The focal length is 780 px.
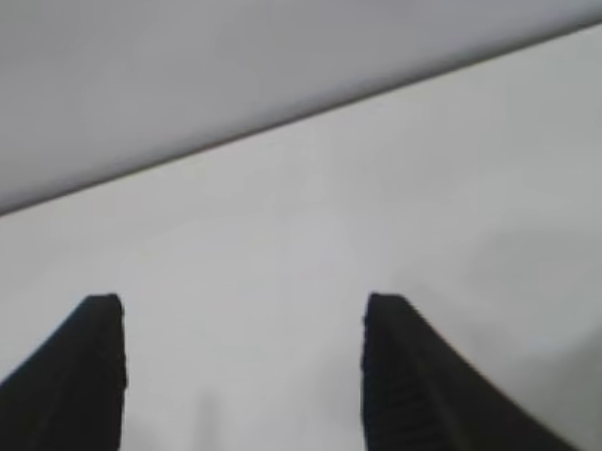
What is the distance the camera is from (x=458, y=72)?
442 mm

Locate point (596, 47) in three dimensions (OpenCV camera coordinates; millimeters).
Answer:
(168, -102, 457)

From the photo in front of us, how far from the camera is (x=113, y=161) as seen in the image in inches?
15.83

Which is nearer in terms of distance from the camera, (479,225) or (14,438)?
(14,438)

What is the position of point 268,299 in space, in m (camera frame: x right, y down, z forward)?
(-0.016, 0.035, 0.371)

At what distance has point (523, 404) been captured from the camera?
364mm

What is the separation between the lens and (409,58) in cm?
43.8

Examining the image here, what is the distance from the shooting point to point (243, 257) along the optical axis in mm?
378

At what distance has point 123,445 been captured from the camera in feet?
1.11

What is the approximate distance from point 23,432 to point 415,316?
0.186ft

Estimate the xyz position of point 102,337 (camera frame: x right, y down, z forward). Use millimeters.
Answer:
(-26, 15, 103)

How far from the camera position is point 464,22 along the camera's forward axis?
1.407 ft

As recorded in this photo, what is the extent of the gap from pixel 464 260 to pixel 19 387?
32.1cm

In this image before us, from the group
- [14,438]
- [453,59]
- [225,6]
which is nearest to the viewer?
[14,438]

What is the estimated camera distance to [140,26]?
1.055ft

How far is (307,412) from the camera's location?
1.156ft

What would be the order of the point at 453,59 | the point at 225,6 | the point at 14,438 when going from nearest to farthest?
1. the point at 14,438
2. the point at 225,6
3. the point at 453,59

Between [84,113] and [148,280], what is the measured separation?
8.5cm

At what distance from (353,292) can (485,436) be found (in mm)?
293

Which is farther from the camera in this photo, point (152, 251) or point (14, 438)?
point (152, 251)

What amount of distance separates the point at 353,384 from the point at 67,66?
189mm

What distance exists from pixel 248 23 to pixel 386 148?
10.6cm
